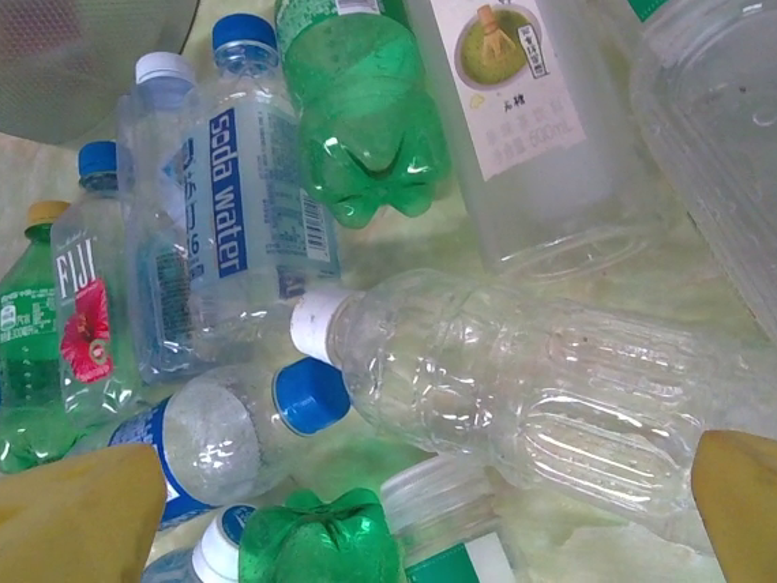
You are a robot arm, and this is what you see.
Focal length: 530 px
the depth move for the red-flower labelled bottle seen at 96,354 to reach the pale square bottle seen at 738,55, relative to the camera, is closer
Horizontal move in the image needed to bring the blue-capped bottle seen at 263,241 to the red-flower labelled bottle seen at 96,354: left.
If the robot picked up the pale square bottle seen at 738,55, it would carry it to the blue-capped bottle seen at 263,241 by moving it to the left in the frame.
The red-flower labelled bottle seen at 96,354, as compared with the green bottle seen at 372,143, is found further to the left in the image.
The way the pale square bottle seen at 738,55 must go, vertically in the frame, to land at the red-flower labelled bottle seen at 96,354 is down.
